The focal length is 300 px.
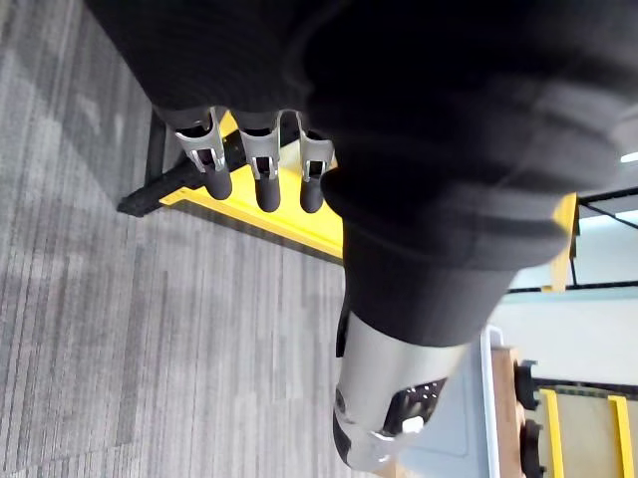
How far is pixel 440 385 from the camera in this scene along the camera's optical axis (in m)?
0.07

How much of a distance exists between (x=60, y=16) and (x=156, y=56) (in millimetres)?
757

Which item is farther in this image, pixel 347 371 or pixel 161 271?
pixel 161 271

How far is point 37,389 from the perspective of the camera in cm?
46.1

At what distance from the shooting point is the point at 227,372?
72.7 cm

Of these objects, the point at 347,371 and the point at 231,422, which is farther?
the point at 231,422

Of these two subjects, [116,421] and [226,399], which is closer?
[116,421]

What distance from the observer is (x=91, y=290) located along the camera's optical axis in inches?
20.95

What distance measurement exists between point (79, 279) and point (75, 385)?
0.18 m

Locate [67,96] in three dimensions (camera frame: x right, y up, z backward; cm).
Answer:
(-46.4, 27.3, -53.7)

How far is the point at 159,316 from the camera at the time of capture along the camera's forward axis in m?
0.62

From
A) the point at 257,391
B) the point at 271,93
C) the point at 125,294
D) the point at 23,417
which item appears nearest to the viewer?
the point at 271,93

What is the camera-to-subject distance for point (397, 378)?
6.7cm

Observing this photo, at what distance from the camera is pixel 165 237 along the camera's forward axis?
649 mm

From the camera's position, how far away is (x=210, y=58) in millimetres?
61

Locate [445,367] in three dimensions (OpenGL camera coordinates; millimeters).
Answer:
(26, -26, -65)

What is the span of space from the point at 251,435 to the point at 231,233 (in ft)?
1.69

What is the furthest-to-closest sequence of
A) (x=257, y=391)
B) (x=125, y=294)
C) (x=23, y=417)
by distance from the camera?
(x=257, y=391)
(x=125, y=294)
(x=23, y=417)

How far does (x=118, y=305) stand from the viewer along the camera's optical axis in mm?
562

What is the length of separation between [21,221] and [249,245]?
451 millimetres

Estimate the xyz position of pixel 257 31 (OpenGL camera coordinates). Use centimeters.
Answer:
(-1.1, 3.6, -5.0)

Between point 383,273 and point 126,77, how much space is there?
793mm

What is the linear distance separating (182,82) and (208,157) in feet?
0.28
